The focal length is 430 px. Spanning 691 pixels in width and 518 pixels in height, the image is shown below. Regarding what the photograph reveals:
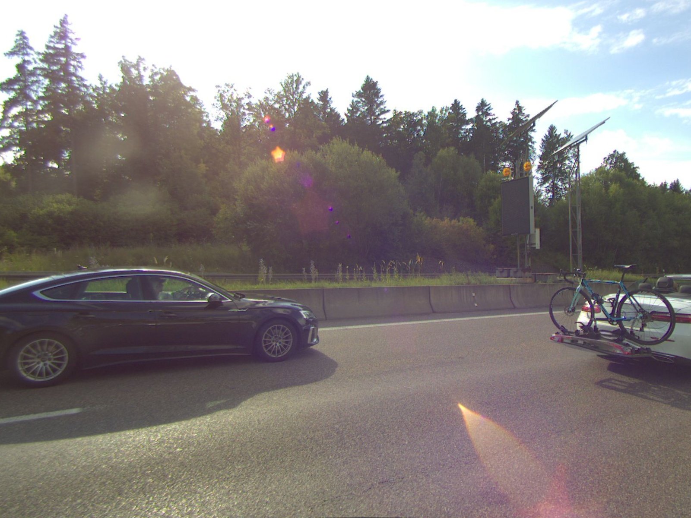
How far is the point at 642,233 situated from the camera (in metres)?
56.4

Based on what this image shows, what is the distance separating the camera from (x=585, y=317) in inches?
209

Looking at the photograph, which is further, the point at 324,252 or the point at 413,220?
the point at 413,220

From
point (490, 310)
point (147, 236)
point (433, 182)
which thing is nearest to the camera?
point (490, 310)

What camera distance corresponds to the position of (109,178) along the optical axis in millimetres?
67108

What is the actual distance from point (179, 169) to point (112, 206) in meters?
17.3

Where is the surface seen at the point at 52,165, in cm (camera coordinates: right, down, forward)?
(-4860, -1492, 7370)

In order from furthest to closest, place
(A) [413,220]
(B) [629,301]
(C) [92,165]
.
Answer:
(C) [92,165] > (A) [413,220] > (B) [629,301]

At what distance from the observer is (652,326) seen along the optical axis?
4.90 meters

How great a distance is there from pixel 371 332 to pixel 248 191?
86.9 ft

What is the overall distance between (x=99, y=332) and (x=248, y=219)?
28721mm

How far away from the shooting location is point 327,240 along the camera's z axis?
119 feet

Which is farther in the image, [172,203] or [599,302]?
[172,203]

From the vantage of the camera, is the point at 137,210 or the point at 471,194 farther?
the point at 471,194

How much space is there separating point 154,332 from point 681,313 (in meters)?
6.78

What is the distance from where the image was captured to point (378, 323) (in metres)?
10.0

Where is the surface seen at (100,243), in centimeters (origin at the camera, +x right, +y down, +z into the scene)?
(-2023, -120, 3646)

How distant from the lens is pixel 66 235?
1436 inches

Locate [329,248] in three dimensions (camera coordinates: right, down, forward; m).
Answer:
(-1.32, -0.85, 36.68)

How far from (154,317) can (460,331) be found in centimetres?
604

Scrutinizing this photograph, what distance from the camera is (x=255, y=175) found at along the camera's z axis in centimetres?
3520

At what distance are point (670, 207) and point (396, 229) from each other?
5065 centimetres

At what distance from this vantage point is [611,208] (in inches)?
2055
